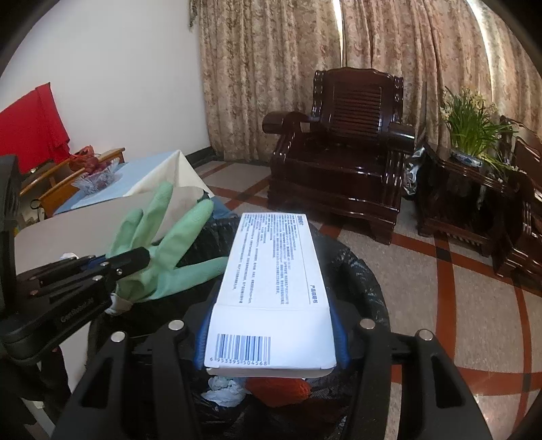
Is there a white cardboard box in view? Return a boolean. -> true
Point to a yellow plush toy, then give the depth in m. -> not in this picture
